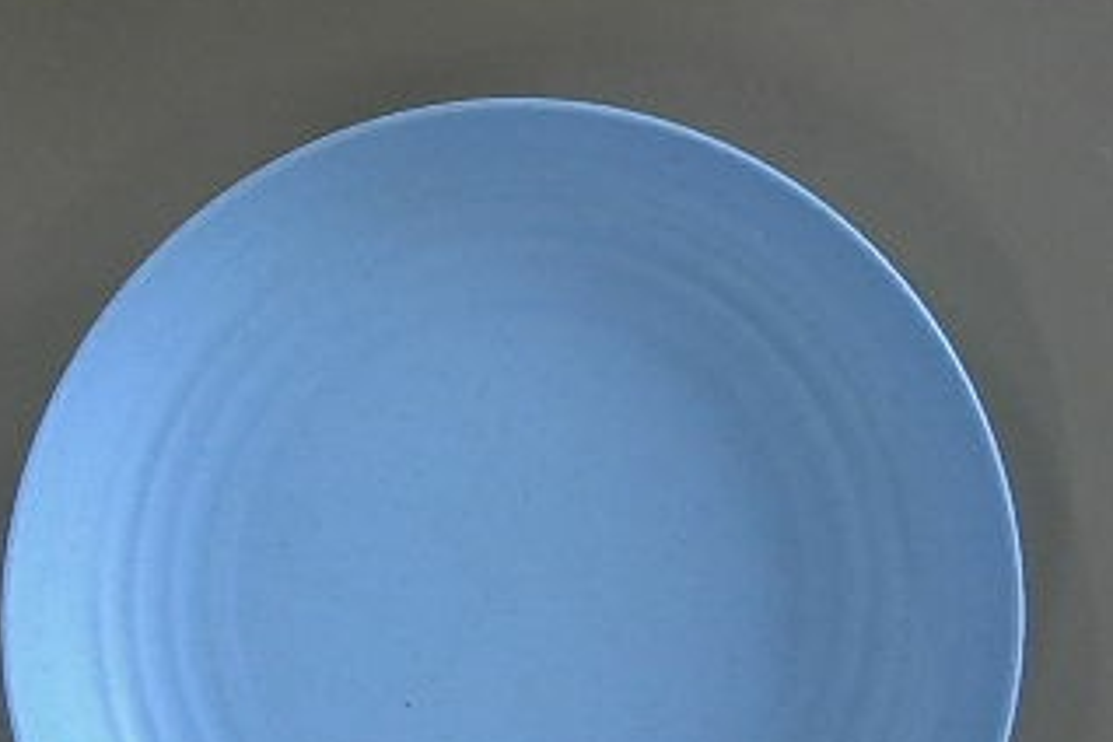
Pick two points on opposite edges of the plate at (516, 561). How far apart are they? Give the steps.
True span ~ 22.6 cm
Opposite edges: (5, 556), (1023, 556)
Span in pixels = 1023 - 5 = 1018 px
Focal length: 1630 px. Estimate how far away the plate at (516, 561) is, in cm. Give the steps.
Depth = focal length * true span / span in pixels = 1630 * 22.6 / 1018 = 36.2 cm
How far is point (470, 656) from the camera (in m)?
0.38
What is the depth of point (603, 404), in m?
0.39
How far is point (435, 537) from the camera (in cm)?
38.3
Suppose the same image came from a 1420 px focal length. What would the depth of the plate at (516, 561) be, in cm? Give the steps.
Depth = focal length * true span / span in pixels = 1420 * 22.6 / 1018 = 31.5 cm
